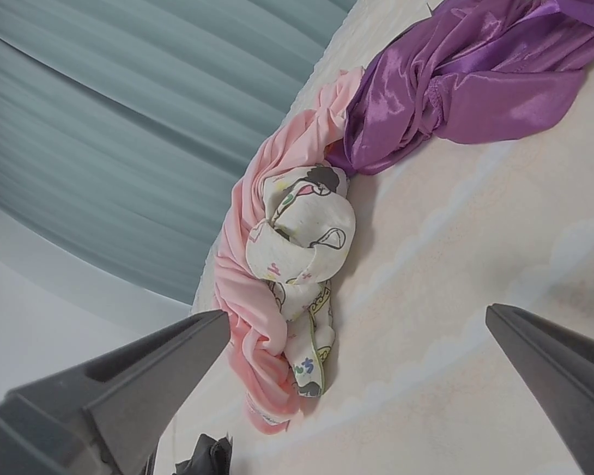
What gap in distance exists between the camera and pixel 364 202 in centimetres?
27.1

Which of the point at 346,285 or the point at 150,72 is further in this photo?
the point at 150,72

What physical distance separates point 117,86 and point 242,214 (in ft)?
5.440

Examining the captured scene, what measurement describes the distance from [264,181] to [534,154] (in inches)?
8.77

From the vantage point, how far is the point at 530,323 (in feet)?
0.210

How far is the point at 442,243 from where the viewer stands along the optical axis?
16.1cm

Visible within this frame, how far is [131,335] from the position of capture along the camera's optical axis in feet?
7.833

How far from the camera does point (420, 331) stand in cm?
15.6

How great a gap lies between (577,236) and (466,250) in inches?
2.46

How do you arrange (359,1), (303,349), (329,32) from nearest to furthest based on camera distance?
(303,349) → (359,1) → (329,32)

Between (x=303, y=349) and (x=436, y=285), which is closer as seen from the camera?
(x=436, y=285)

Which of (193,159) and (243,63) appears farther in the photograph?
(193,159)

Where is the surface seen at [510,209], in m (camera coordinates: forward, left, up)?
(0.120, -0.109, 0.010)

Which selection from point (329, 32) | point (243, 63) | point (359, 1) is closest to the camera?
point (359, 1)

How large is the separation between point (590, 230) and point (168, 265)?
8.668 ft

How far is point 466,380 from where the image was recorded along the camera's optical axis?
0.386ft

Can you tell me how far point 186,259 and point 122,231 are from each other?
0.560 m

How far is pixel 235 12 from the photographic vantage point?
3.576 feet

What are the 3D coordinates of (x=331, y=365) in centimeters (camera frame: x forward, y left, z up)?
(22.7, -2.5, -10.4)

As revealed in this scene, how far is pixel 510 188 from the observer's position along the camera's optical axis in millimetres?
123

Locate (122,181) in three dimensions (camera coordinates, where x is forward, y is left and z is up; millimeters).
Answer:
(1832, 1222, 331)

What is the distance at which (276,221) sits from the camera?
9.95 inches

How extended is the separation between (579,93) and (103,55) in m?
1.908
